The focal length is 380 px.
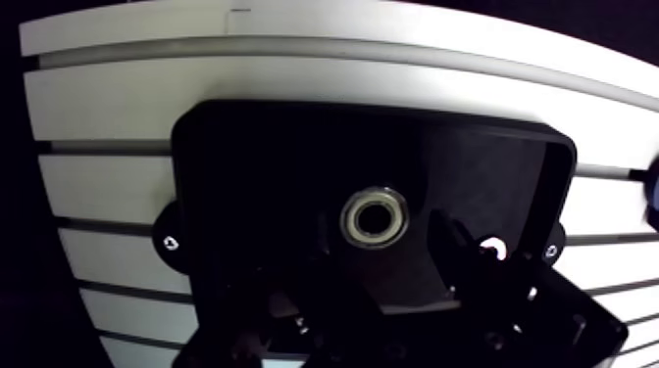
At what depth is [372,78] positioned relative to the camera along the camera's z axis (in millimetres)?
165

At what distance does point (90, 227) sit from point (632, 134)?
0.344m

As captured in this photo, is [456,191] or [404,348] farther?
[456,191]

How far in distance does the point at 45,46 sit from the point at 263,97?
0.125 metres

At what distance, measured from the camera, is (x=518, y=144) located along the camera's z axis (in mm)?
173

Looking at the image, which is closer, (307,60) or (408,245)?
(307,60)

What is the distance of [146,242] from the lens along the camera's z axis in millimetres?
203

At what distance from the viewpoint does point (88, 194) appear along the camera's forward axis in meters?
0.189

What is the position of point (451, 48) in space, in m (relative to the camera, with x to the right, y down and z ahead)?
(0.063, -0.064, 0.157)

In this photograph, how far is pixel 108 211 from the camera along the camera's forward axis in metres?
0.194

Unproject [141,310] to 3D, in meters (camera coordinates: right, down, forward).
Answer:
(-0.118, 0.084, 0.227)

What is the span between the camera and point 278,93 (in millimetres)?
167

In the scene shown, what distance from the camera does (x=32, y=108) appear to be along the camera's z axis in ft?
0.544

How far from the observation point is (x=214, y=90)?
0.167m

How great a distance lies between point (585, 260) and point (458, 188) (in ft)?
0.439

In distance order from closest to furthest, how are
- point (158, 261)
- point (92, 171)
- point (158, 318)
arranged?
point (92, 171) → point (158, 261) → point (158, 318)

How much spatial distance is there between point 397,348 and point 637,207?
0.241 meters

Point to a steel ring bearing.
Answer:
(375, 217)
